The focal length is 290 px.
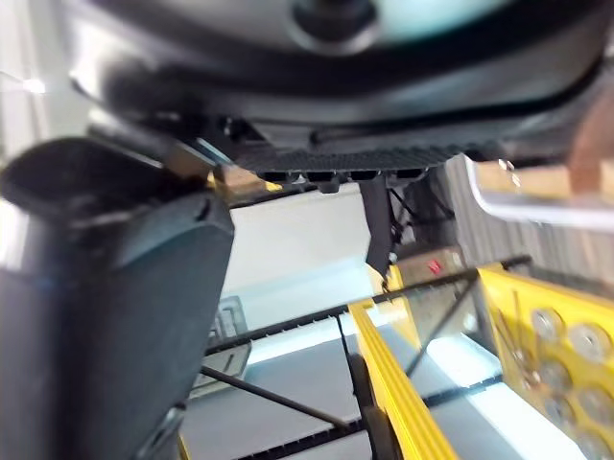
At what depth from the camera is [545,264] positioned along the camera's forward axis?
1.045 m

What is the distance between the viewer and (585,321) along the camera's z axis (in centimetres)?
66.9

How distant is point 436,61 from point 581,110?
3.6 cm

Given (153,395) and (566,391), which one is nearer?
(153,395)

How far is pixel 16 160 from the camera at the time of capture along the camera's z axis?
0.045m

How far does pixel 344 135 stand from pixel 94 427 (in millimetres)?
72

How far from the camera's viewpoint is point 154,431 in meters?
0.068

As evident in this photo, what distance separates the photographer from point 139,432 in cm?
6.3

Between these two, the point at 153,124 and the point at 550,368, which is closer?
the point at 153,124

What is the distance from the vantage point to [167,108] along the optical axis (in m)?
0.053

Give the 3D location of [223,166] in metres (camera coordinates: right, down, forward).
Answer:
(-0.023, -0.017, 0.072)

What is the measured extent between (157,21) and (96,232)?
32 mm

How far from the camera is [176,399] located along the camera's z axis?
73mm

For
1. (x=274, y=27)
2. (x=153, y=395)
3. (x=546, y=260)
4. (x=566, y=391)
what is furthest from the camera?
(x=546, y=260)

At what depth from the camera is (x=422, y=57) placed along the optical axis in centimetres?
4.4

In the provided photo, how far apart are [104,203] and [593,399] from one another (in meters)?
1.029

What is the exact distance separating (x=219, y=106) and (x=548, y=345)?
3.452 ft

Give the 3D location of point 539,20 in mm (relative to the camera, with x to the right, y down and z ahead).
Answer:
(33, -31, 41)

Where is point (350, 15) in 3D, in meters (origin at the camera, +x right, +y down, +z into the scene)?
(0.005, -0.031, 0.041)

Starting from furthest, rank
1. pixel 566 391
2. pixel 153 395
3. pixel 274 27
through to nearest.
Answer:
pixel 566 391 → pixel 153 395 → pixel 274 27

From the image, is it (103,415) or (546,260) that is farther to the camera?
(546,260)

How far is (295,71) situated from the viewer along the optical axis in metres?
0.046
